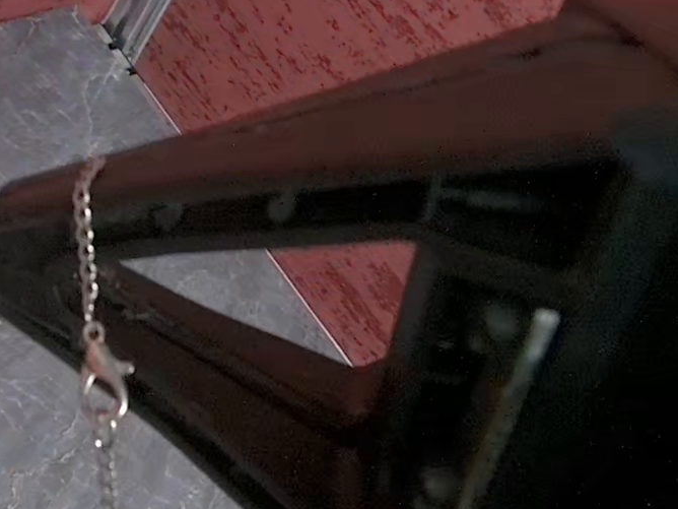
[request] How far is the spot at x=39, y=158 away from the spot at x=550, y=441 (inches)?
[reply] The distance separating the spot at x=39, y=158 and the spot at x=550, y=441 is roughly 19.2 in.
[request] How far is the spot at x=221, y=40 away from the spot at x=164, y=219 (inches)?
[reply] The distance separating the spot at x=221, y=40 and the spot at x=164, y=219 is roughly 23.5 in.
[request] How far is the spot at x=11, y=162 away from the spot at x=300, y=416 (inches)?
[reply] The distance separating the spot at x=11, y=162 and the spot at x=300, y=416 is roughly 17.5 in.
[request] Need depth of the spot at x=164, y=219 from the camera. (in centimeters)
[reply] Looking through the camera, the spot at x=164, y=219 is about 8.5 cm away.
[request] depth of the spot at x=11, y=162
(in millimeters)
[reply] The distance between the lens and the spot at x=11, y=162 is 470 mm.
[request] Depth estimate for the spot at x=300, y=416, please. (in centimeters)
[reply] The spot at x=300, y=416 lies at roughly 10.0 cm from the camera.
